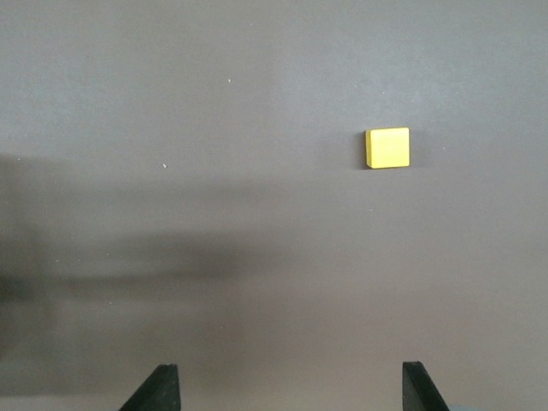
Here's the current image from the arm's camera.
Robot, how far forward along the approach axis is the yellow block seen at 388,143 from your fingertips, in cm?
Still 34.0 cm.
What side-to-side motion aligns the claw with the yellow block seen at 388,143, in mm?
That's 107 mm right.
